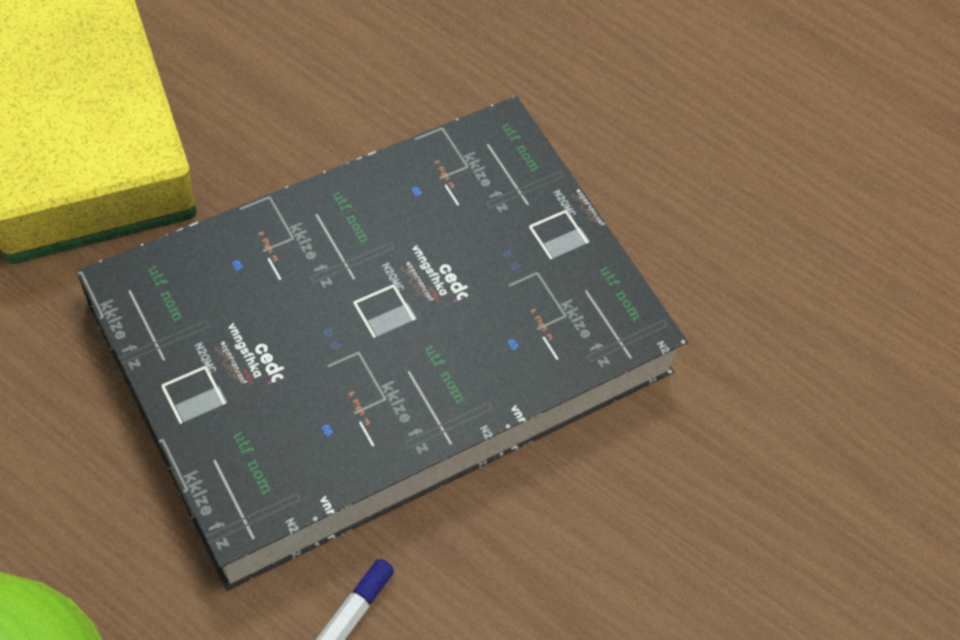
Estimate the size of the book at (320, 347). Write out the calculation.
Real span ≈ 17.7 cm
Opposite edges: (149, 431), (597, 213)
Span in the image = √((597 − 149)² + (431 − 213)²) = 498 px
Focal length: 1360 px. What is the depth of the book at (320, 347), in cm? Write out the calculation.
Distance = focal length × real span / span in the image = 1360 × 17.7 / 498 = 48.3 cm
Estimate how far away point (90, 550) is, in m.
0.447
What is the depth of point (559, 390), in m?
0.463
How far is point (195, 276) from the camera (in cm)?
47.3
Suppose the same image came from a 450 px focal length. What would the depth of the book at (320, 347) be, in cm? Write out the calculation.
Distance = focal length × real span / span in the image = 450 × 17.7 / 498 = 16.0 cm
